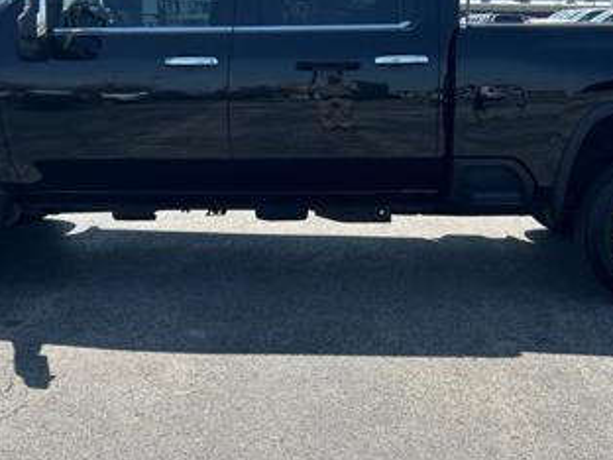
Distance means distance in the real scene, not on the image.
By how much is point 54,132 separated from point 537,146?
9.08ft

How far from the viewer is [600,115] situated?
17.0 ft

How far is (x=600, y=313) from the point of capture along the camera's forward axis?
5346 mm

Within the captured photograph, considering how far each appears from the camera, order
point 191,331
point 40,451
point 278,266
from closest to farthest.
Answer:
point 40,451
point 191,331
point 278,266

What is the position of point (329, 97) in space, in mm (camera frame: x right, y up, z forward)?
(128, 747, 5232)

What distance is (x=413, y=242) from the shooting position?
22.8 feet

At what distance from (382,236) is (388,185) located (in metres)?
1.69

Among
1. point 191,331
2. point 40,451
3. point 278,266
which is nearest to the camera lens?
point 40,451

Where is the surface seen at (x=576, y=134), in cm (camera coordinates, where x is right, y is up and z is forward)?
(153, 54, 524)

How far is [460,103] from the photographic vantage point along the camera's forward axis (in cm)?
522

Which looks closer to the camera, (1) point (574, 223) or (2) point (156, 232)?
(1) point (574, 223)

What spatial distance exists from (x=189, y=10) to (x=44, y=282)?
1.94m

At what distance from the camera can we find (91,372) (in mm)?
4465

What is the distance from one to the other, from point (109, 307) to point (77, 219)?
242 centimetres

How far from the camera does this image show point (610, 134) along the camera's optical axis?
5464mm

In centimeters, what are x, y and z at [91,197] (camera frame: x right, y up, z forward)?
(-128, 19, 555)

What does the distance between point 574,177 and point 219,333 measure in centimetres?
233

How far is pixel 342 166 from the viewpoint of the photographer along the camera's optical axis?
212 inches

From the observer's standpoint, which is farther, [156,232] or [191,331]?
[156,232]

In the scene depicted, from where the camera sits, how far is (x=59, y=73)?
5.27 metres

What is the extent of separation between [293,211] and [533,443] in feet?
7.43

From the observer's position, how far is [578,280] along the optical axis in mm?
5997
